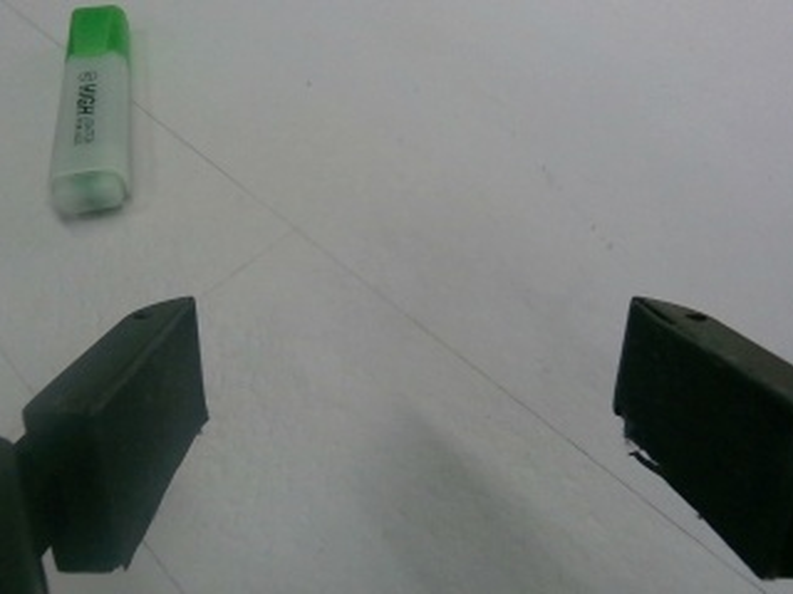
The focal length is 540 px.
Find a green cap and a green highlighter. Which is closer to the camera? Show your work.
Green cap: at (97, 38), depth ≈ 22.5 cm
Green highlighter: at (92, 127), depth ≈ 19.1 cm
Depths: 19.1 < 22.5
Closer to the camera: green highlighter
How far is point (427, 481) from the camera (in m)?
0.139
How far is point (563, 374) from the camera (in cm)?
15.7
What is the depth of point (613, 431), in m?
0.148
